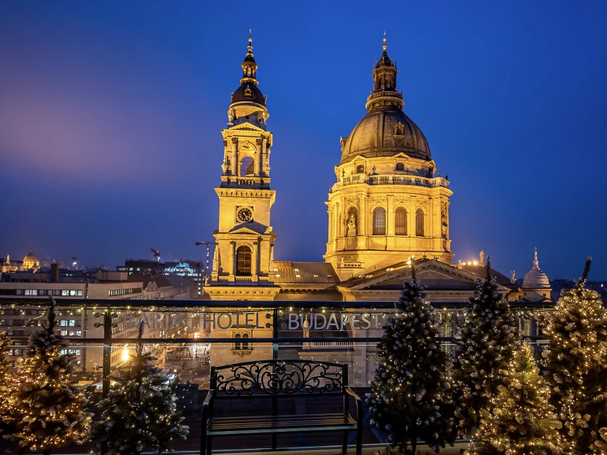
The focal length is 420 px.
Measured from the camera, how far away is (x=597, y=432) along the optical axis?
5506 mm

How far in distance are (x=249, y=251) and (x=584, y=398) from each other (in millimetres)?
28108

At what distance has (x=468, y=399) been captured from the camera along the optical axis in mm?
6088

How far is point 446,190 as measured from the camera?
43771mm

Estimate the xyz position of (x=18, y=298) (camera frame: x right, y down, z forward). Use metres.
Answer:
(-4.48, 1.12, 6.71)

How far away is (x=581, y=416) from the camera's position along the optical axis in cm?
560

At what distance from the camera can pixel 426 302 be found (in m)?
6.08

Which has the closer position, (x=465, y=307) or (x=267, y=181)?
(x=465, y=307)

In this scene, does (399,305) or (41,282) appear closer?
(399,305)

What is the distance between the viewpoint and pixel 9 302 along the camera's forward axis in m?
6.62

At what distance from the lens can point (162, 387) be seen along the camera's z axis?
17.8ft

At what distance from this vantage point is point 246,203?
33.5 m

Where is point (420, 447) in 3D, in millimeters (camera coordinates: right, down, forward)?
(1799, 3364, 6309)

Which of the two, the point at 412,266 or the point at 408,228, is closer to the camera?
the point at 412,266

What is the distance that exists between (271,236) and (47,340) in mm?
27609

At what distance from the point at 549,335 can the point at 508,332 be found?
69 cm

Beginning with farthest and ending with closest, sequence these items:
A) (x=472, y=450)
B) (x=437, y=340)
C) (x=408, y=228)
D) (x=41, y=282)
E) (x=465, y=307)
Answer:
(x=41, y=282), (x=408, y=228), (x=465, y=307), (x=437, y=340), (x=472, y=450)

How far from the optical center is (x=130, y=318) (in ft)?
23.5

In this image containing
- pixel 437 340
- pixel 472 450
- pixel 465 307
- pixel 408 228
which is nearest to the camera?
pixel 472 450

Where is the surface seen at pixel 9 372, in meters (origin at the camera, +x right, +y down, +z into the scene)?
(-4.26, 2.12, 6.19)

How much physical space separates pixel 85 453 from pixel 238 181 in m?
28.5

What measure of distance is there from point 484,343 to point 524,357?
60cm

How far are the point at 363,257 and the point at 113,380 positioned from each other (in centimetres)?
3700
